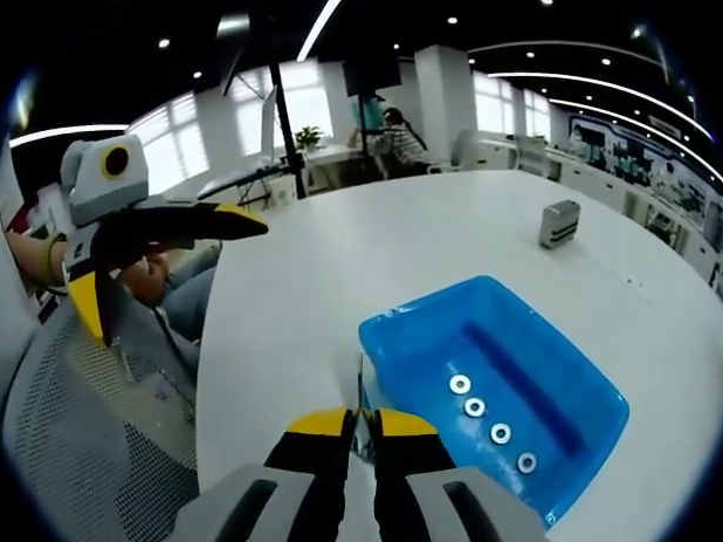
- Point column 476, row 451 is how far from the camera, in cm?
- approximately 11.4 cm
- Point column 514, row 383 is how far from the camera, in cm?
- approximately 15.0 cm
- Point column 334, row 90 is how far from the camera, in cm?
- approximately 342.9 cm
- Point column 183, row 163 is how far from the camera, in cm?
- approximately 308.5 cm
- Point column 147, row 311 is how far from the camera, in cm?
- approximately 18.8 cm
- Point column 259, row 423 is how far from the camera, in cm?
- approximately 15.1 cm
